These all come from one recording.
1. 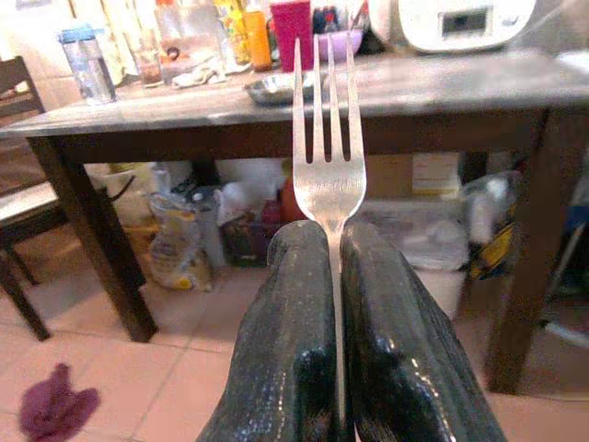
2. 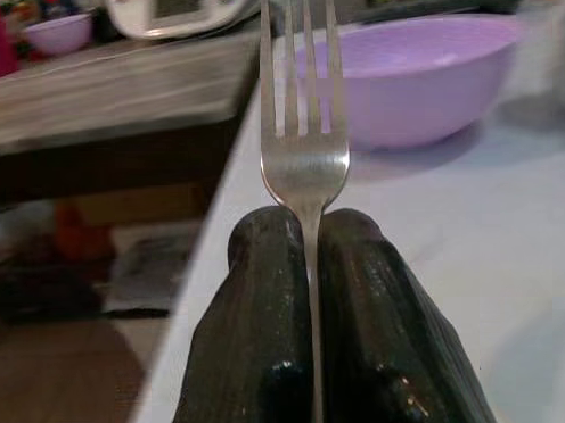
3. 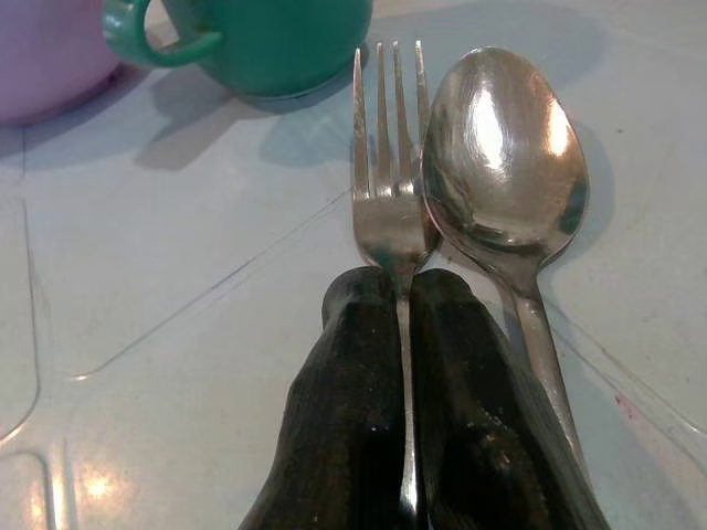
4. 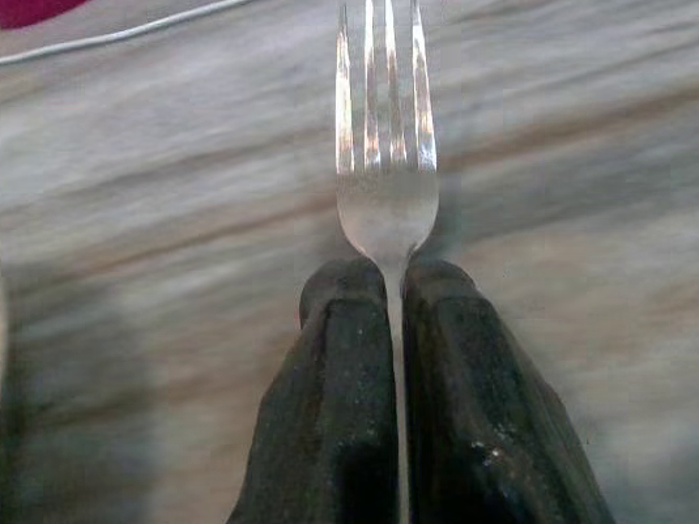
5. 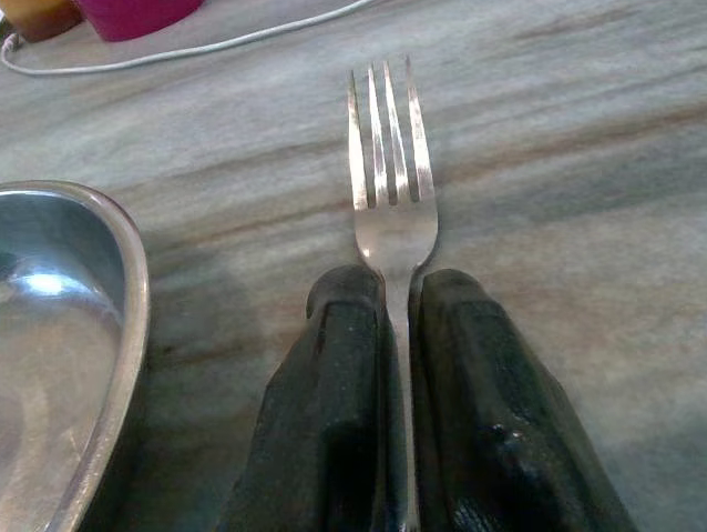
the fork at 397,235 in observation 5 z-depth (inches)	5
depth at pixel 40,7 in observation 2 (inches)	39
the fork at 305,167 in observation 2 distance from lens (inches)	5
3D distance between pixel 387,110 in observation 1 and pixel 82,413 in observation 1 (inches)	41
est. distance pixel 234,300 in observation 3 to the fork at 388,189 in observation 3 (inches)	2
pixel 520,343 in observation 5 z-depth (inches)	3
